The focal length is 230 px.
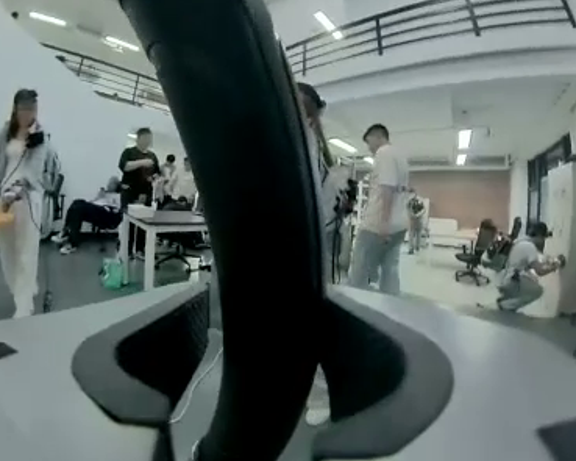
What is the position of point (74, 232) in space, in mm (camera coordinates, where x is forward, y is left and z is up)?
(2456, 2788, -178)

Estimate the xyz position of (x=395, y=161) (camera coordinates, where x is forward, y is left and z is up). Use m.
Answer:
(1.661, -0.818, 0.482)

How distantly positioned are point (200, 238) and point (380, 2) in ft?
14.453

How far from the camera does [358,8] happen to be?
2603 millimetres

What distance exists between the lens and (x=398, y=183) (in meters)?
1.690

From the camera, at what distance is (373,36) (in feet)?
8.264

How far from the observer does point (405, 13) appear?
86.90 inches

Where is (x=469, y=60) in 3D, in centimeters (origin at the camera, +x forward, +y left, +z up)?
(181.3, -204.2, 167.4)

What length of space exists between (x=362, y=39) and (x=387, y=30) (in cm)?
38.2

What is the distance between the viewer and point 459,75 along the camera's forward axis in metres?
1.922

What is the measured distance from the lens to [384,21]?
2392mm

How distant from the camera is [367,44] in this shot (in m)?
2.592

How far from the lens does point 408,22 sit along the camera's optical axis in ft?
7.231

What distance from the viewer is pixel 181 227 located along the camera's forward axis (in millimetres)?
1731
